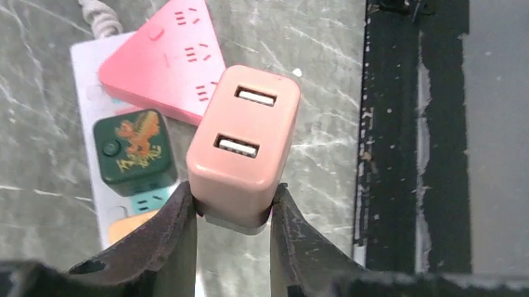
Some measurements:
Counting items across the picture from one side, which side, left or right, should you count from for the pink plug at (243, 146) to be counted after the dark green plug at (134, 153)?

left

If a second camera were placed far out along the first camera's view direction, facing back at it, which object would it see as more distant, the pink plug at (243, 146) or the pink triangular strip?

the pink plug

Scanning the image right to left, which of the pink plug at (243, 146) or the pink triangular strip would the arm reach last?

the pink triangular strip

